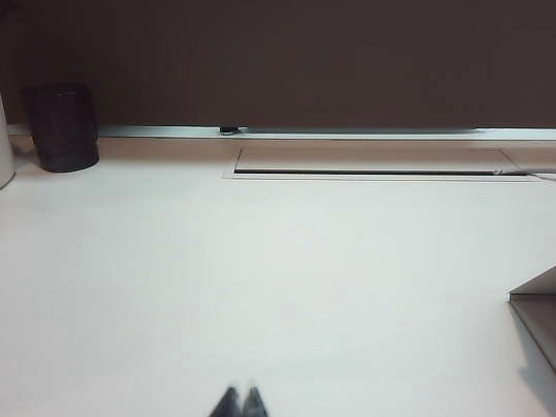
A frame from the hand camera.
> Let me know the depth of the point at column 358, row 306.
Around 0.357 m
> Distance from camera to the point at column 206, row 169 minus distance to the point at column 503, row 205: what is it?
Around 0.095 m
> What's the z-distance of the point at column 386, row 259 from the camera?
Around 0.415 m
> the point at column 80, row 390 vs the point at column 263, row 98, which is further away
The point at column 263, row 98
> Distance of the point at column 23, row 354 from the lens?
Around 0.317 m
